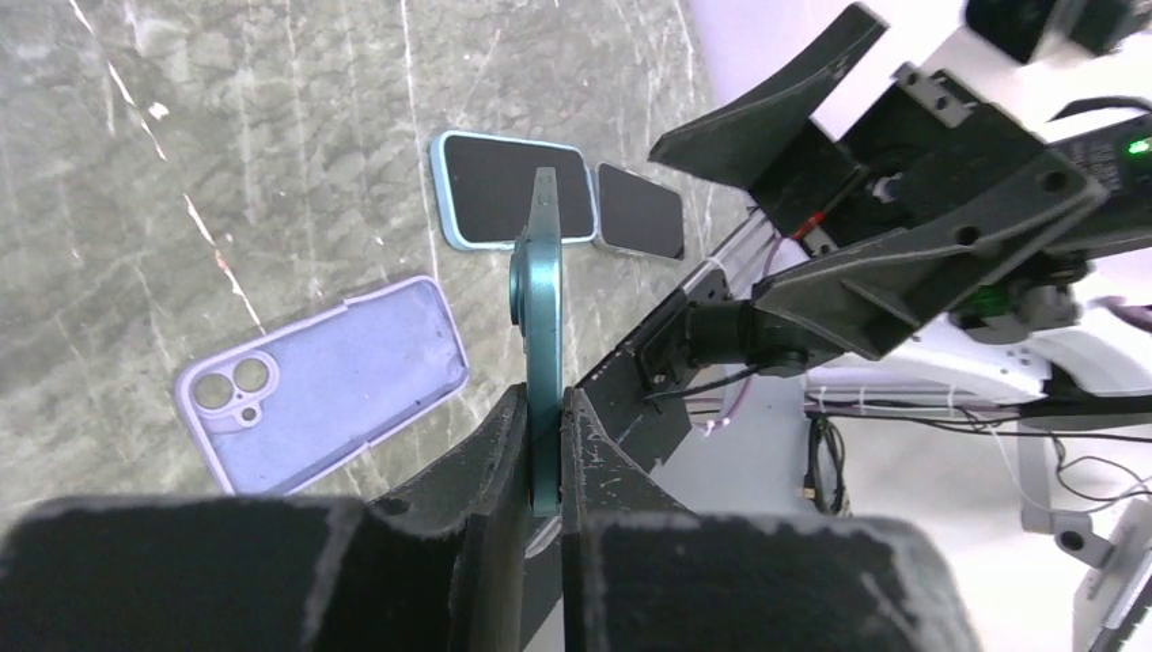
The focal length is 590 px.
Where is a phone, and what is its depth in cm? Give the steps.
Location: (641, 207)
Edges: (640, 177), (640, 253)
Size in the image = 253 − 177 = 76 px
Physical size ≈ 7.1 cm
Depth = focal length × physical size / size in the image = 590 × 7.1 / 76 = 55.1 cm
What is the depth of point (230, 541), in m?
0.033
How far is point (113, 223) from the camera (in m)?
0.245
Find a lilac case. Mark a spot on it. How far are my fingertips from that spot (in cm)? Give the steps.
Where the fingertips would meet: pixel (550, 398), depth ≈ 14.9 cm
Lilac case: pixel (366, 363), depth ≈ 32.3 cm
Forward = object depth − fingertip depth = 32.3 − 14.9 = 17.4 cm
Right of the fingertips ≈ -10.9 cm
Down from the fingertips ≈ 0.1 cm
Straight-line distance = √(forward² + right² + down²) = √(17.4² + (-10.9)² + 0.1²) = 20.5 cm
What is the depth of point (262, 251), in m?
0.290
